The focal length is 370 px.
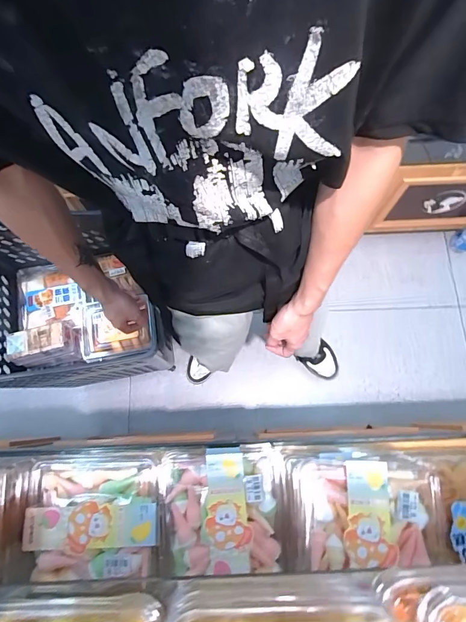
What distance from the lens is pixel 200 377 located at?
122.3 centimetres

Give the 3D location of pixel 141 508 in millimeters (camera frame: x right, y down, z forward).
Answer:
(-144, 309, 576)

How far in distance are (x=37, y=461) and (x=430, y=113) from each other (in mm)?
726

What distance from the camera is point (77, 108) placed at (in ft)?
0.677

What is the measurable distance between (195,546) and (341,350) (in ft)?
2.880

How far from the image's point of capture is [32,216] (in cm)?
40.9

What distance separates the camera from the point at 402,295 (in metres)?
1.336

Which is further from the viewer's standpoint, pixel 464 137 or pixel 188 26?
pixel 464 137

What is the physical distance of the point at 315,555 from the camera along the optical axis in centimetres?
53.0

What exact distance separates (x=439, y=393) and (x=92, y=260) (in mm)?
1188

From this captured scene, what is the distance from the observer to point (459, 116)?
25.5 centimetres

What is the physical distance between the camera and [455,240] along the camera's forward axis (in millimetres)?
1351

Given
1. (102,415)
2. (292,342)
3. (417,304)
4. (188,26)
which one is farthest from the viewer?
(417,304)

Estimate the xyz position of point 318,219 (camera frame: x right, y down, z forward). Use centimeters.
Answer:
(9.3, -9.9, 40.1)

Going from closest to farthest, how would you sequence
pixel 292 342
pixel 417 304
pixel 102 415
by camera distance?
pixel 292 342 → pixel 102 415 → pixel 417 304

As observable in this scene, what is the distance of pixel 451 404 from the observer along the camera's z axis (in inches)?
47.71

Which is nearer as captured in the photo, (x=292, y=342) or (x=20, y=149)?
(x=20, y=149)

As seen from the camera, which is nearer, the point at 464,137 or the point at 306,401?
the point at 464,137

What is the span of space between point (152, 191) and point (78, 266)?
0.254m

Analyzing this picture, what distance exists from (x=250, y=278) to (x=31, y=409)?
1112mm

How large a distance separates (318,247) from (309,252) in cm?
2.4

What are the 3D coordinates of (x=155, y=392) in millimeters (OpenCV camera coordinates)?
(-261, 276, 1244)

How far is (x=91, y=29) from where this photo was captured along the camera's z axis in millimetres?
172
